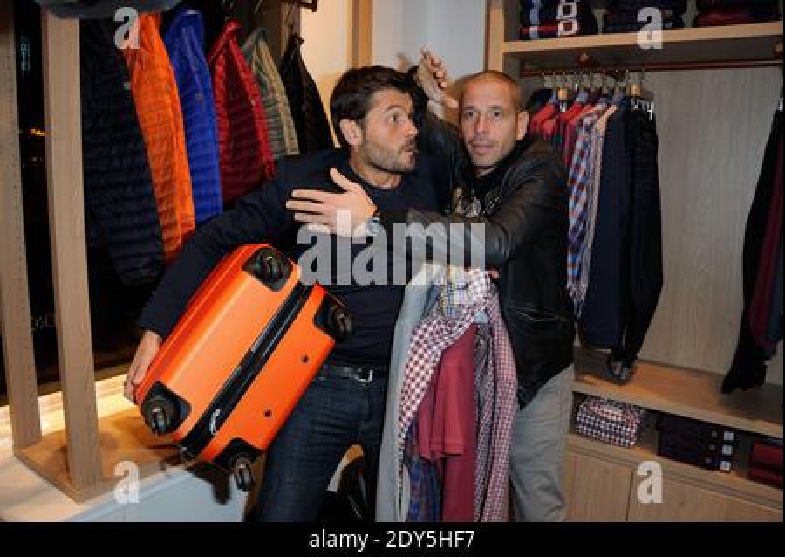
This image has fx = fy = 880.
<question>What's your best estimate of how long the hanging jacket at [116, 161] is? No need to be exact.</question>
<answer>roughly 0.6 m</answer>
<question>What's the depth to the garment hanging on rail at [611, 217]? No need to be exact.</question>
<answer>roughly 2.4 m</answer>
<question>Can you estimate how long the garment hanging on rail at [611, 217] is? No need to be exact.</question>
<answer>roughly 0.8 m</answer>
